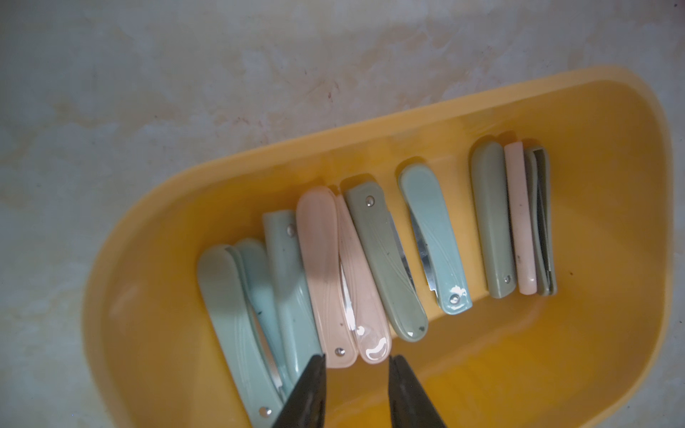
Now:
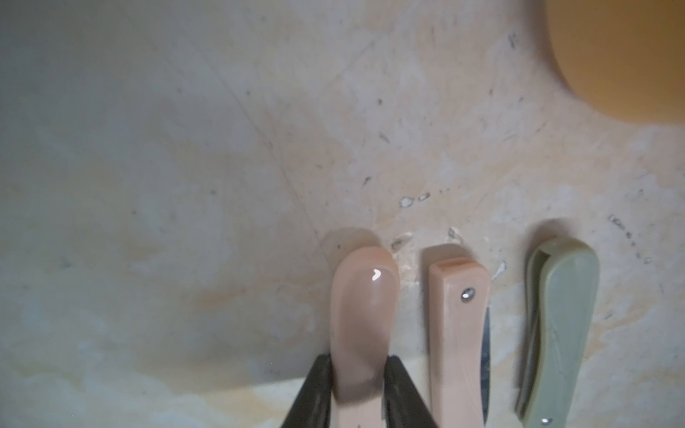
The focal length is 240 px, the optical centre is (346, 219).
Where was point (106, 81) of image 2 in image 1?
out of view
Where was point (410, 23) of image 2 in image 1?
out of view
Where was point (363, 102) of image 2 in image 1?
out of view
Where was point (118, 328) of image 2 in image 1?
out of view
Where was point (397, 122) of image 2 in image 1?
out of view
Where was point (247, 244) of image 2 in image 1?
out of view
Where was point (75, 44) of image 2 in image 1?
out of view
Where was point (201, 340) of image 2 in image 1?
out of view
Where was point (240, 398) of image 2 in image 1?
out of view
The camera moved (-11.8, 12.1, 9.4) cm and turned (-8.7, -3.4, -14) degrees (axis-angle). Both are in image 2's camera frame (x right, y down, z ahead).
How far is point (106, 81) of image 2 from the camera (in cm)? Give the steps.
Same point in image 1: out of view, so can't triangulate
Depth by eye ~ 6.0 cm
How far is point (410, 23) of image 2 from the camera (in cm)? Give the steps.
Same point in image 1: out of view, so can't triangulate
Depth by eye ~ 6.4 cm
